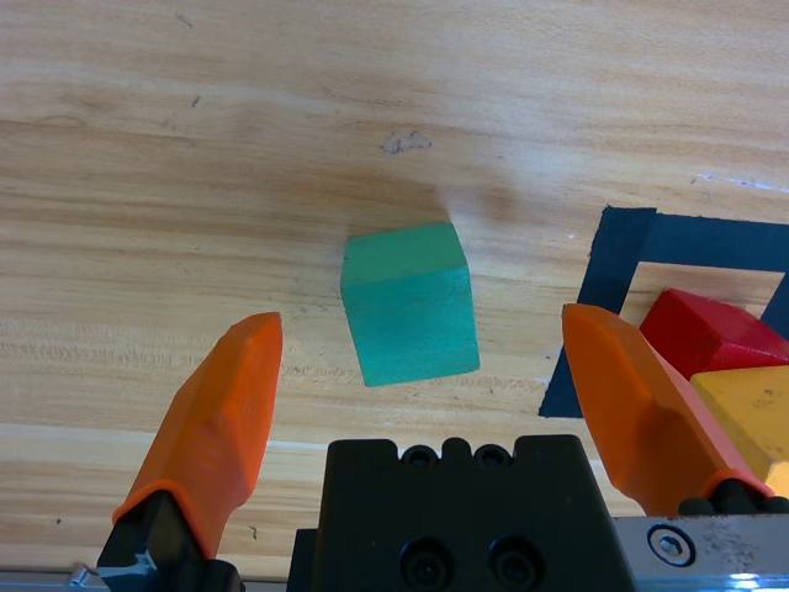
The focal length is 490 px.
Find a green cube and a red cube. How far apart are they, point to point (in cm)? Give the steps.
Green cube: at (409, 304), depth ≈ 15.2 cm
Red cube: at (709, 339), depth ≈ 17.0 cm
Gap across the image ≈ 10.8 cm
Depth gap = 17.0 - 15.2 = 1.8 cm
Straight-line distance = √(gap across the image² + depth gap²) = √(10.8² + 1.8²) = 10.9 cm
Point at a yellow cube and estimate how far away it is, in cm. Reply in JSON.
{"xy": [746, 419], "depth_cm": 14.7}
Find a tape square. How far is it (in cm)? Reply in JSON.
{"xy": [617, 296], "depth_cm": 19.9}
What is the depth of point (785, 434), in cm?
14.1
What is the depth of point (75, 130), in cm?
16.4
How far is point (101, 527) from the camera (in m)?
0.263
